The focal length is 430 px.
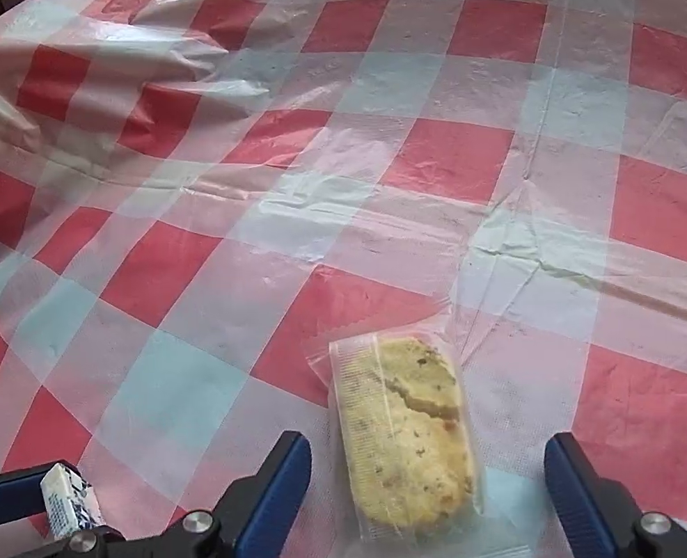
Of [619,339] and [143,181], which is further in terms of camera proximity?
[143,181]

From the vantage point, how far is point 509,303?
0.149 m

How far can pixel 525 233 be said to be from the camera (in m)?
0.168

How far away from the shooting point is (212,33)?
308 mm

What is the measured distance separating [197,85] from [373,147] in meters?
0.169

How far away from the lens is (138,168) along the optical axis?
28.2cm

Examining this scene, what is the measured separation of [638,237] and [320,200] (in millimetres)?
148

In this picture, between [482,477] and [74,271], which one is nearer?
[482,477]

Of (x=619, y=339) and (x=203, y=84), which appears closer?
(x=619, y=339)

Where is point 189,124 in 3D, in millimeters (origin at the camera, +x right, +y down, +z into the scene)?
(-118, -115, 292)

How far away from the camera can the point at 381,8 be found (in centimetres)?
26.7

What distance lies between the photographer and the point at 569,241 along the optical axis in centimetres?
16.0

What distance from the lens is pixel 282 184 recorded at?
0.224 m

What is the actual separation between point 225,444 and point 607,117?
235 millimetres

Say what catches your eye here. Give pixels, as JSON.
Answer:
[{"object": "clear-wrapped pale yellow biscuit", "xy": [403, 434]}]

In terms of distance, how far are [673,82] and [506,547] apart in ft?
0.827

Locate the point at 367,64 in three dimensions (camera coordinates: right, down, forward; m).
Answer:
(0.010, -0.144, 0.262)

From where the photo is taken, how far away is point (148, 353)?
171 millimetres
